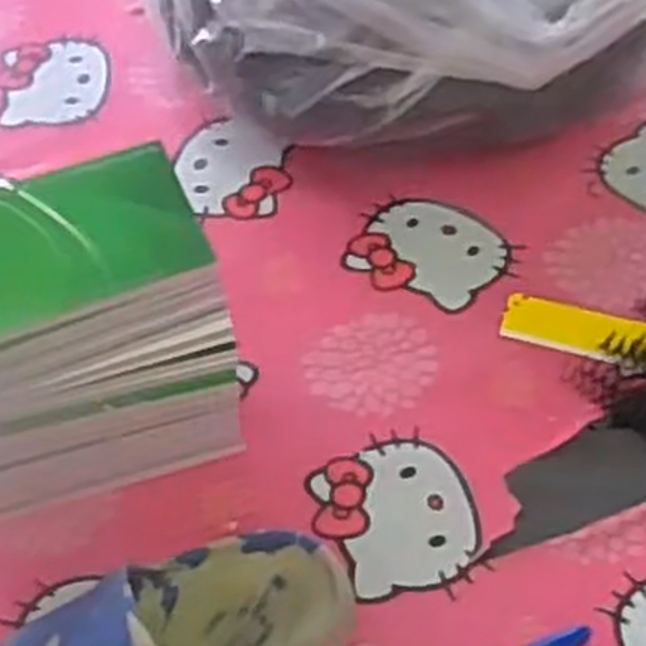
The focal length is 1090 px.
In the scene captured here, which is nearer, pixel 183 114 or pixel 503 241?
pixel 503 241

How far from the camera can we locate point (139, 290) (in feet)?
1.523

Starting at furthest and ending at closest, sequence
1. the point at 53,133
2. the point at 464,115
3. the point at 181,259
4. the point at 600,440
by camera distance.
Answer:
the point at 53,133
the point at 464,115
the point at 600,440
the point at 181,259

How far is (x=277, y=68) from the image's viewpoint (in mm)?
589

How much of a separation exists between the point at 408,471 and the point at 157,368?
133mm

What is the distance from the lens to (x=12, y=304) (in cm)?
45.8

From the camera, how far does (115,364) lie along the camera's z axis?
1.538ft

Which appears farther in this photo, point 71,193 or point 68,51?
point 68,51

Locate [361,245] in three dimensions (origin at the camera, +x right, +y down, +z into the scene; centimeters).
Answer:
(2.2, -4.3, 61.5)

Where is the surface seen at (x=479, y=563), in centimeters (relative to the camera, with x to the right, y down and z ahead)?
(7.2, 11.0, 49.2)

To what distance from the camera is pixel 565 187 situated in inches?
25.21

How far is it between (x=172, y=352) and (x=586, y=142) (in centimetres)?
31.0

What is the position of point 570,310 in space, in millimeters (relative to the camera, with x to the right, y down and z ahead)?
(131, -7, 574)

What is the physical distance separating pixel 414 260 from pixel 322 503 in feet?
0.526

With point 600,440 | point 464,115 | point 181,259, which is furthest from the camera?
point 464,115

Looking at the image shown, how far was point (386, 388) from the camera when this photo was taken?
1.808 ft

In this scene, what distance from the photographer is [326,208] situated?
631 millimetres

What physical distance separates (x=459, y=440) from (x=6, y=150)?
33.8 cm

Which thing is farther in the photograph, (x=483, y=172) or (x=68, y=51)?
(x=68, y=51)

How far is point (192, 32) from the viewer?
0.601 meters

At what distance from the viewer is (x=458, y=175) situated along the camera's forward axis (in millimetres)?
646

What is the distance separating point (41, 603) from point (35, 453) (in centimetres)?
6.8

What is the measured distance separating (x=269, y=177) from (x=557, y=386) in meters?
0.217
